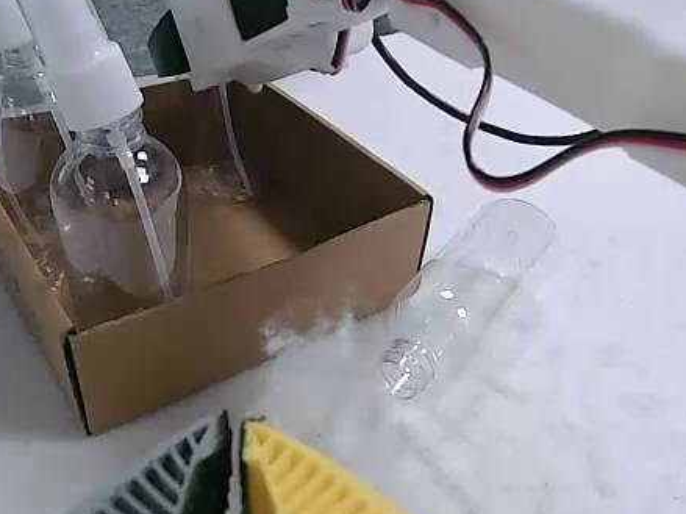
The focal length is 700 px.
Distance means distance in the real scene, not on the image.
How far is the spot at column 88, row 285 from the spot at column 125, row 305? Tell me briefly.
Best guess: 1.4 cm.

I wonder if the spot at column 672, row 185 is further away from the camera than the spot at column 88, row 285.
Yes

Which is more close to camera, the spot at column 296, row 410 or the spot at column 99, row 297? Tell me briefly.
Looks like the spot at column 99, row 297.

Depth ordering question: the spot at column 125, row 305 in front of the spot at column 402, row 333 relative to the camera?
Yes

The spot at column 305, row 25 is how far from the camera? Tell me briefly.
The depth is 24.9 cm.

